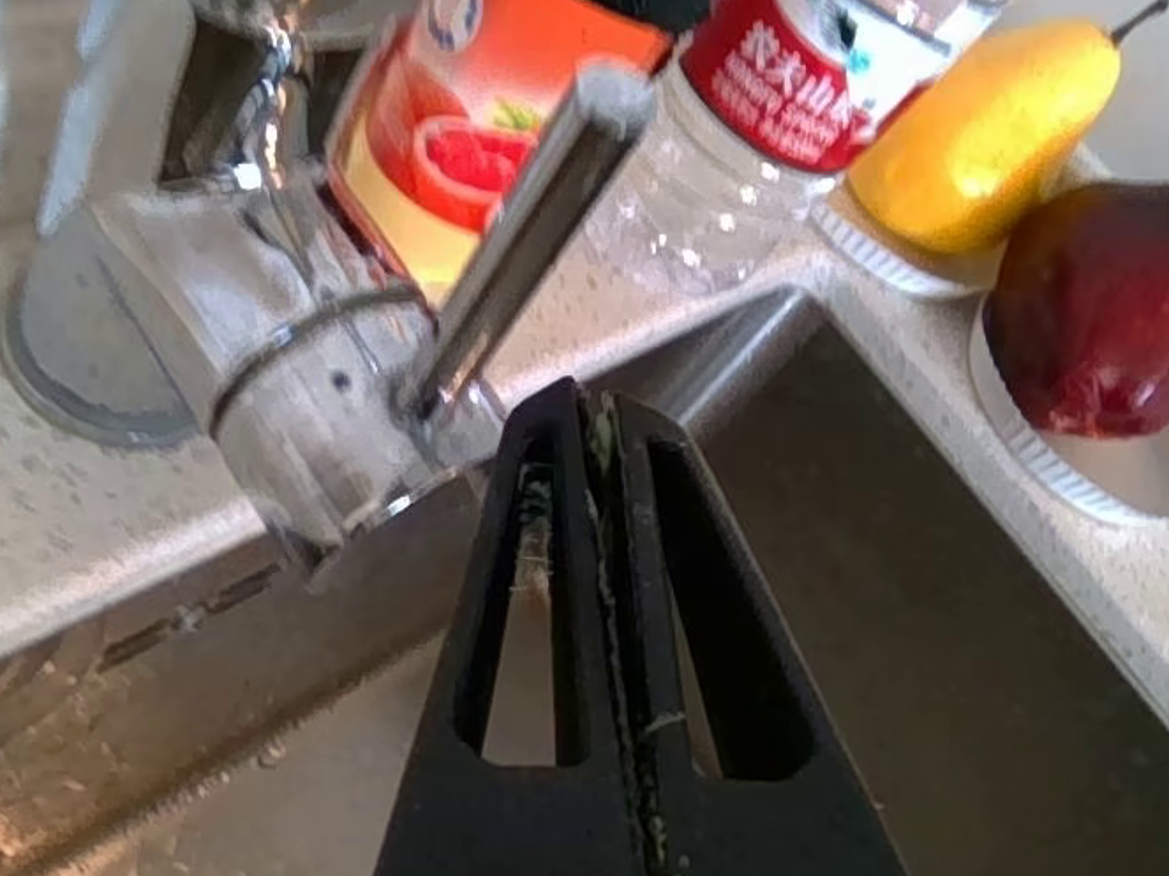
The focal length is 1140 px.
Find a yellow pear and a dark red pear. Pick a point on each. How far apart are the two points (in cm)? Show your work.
Yellow pear: pixel (984, 133), depth ≈ 37.6 cm
Dark red pear: pixel (1109, 307), depth ≈ 36.0 cm
Gap across the image ≈ 6.9 cm
Depth gap = 37.6 − 36.0 = 1.6 cm
Straight-line distance = √(gap across the image² + depth gap²) = √(6.9² + 1.6²) = 7.1 cm
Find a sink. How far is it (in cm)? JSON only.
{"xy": [942, 755], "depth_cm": 43.3}
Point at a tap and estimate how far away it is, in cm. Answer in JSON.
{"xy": [288, 349], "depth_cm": 17.9}
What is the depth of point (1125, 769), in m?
0.387
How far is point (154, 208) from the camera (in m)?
0.187
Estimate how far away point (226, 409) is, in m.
0.182
